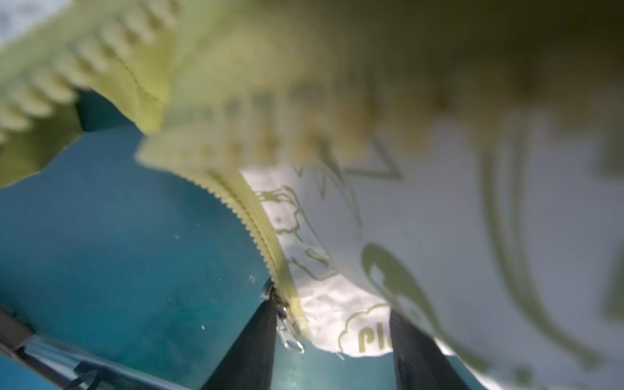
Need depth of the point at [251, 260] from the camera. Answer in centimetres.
Around 12.1cm.

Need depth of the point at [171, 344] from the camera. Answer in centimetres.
Around 21.1cm.

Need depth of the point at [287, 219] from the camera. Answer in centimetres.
Around 9.0cm.

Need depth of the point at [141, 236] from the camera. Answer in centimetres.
Around 14.6cm.

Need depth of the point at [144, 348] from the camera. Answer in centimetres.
Around 24.0cm.

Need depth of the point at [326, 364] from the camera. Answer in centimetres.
Around 14.4cm.

